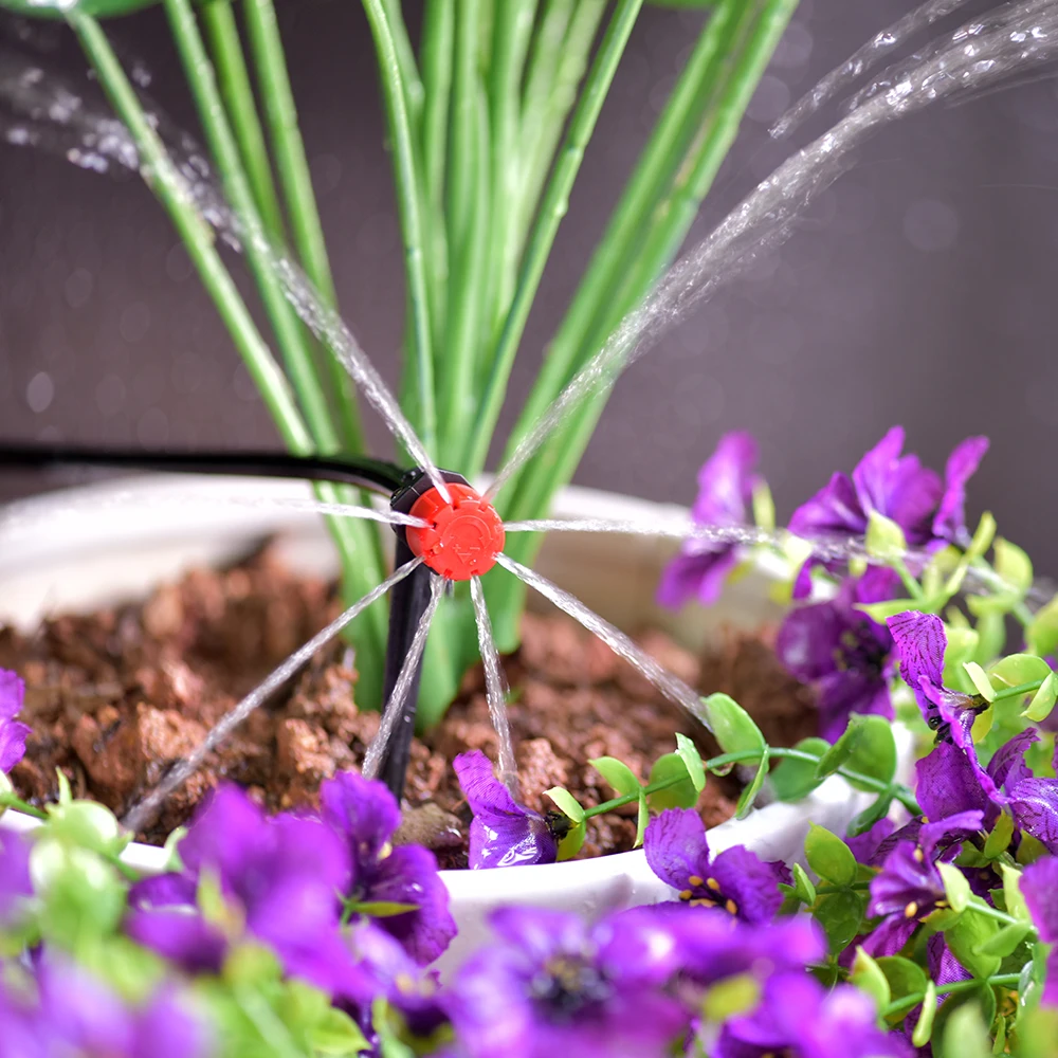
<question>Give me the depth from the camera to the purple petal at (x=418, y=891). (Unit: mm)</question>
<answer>242</answer>
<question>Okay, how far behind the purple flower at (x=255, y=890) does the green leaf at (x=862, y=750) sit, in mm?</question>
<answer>85</answer>
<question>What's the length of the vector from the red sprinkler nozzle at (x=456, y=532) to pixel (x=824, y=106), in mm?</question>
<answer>111</answer>
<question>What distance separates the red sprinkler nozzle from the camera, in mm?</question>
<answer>270</answer>
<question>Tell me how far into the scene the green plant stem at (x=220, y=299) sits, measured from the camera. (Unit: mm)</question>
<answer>325</answer>
